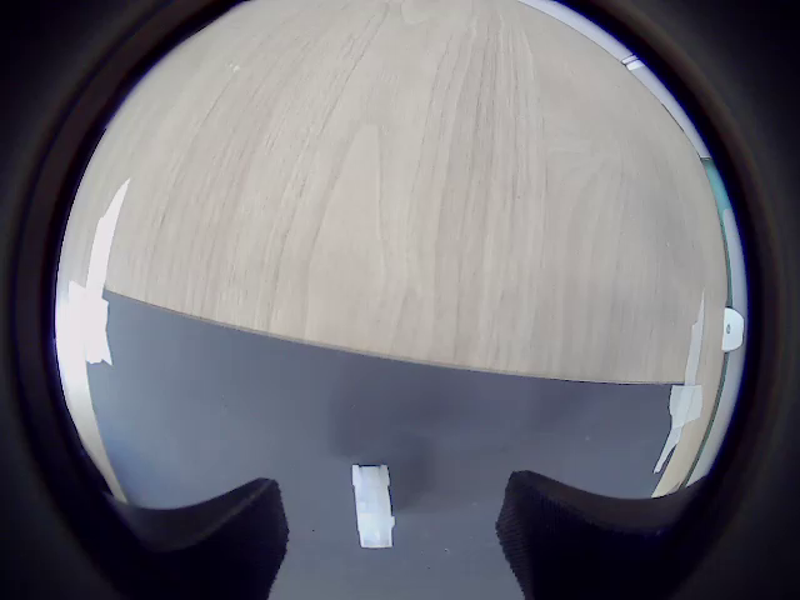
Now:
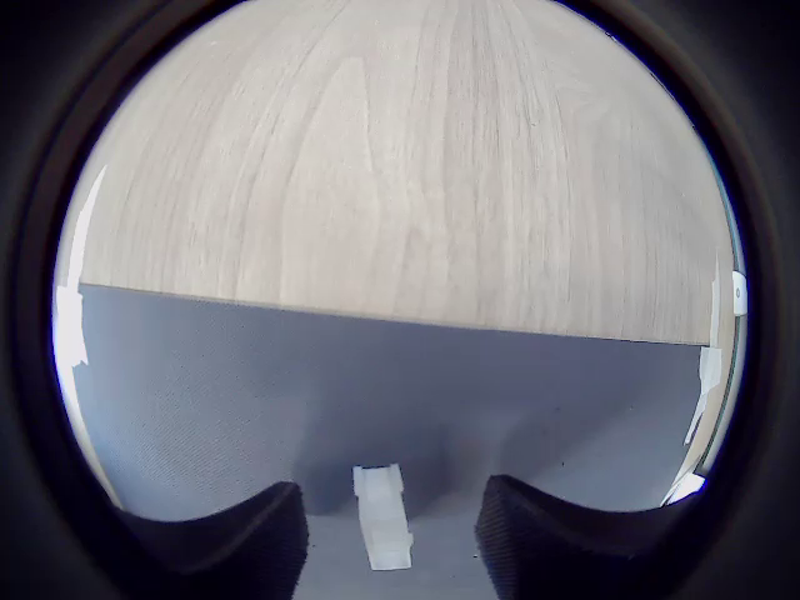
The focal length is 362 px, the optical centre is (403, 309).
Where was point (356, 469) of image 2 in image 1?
[355, 466]
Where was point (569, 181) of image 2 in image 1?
[543, 248]
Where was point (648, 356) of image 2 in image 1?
[607, 395]
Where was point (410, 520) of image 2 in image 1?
[394, 510]
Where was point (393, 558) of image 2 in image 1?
[378, 538]
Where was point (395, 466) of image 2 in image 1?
[384, 466]
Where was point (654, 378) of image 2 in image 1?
[614, 413]
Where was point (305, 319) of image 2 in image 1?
[324, 353]
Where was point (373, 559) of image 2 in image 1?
[362, 537]
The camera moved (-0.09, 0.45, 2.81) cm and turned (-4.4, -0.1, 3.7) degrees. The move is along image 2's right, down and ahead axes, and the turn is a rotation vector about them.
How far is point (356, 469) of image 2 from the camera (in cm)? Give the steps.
Same point in image 1: (355, 466)
Lens distortion: too large to triangulate
Depth by eye: about 8.3 cm
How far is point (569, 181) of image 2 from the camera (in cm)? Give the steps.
Same point in image 1: (543, 248)
Lens distortion: too large to triangulate
Depth by eye: about 8.8 cm
